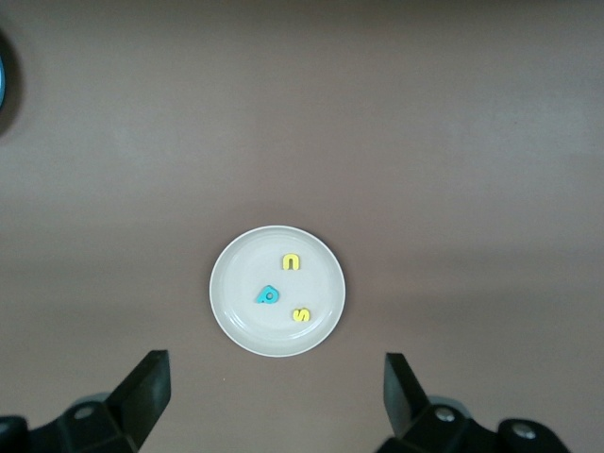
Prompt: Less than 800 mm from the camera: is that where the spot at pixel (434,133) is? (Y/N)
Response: Y

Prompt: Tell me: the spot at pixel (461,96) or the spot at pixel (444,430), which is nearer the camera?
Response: the spot at pixel (444,430)

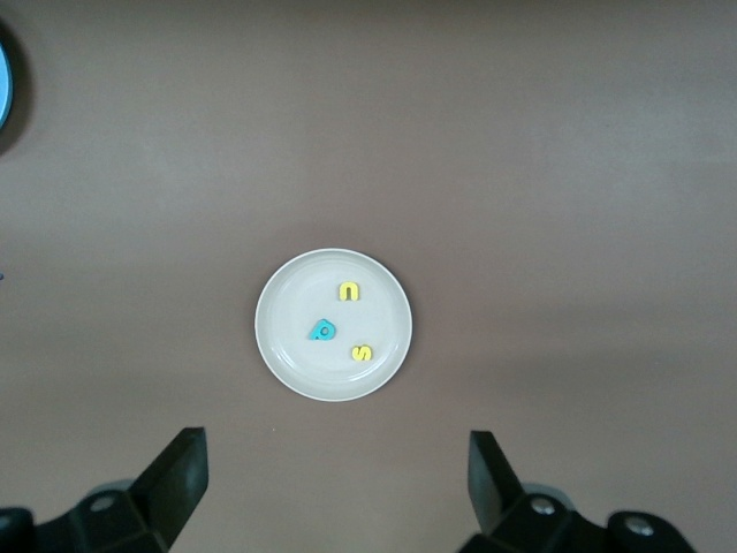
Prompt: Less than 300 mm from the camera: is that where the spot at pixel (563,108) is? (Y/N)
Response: N

